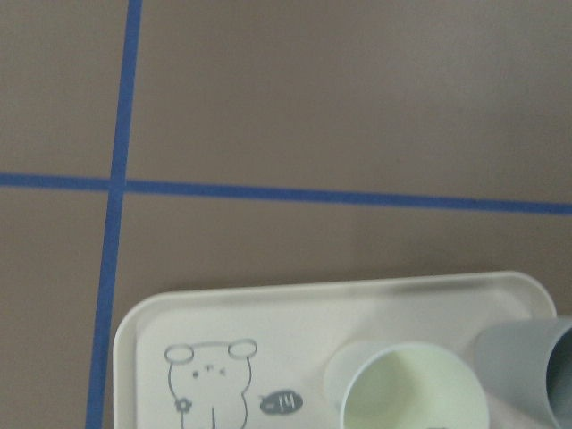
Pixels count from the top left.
- distance camera the surface at [473, 332]
- about 300mm
- Which would the camera see as farther away: the surface at [441, 99] or the surface at [9, 85]?
- the surface at [441, 99]
- Estimate the true distance between the surface at [349, 184] and the surface at [550, 116].
- about 185mm
- Estimate how far from the lens the surface at [550, 116] is.
- about 344mm
- Guess how far the surface at [542, 287] is from the lens.
- about 308mm
- What is the depth value of the surface at [221, 128]?
- about 303mm
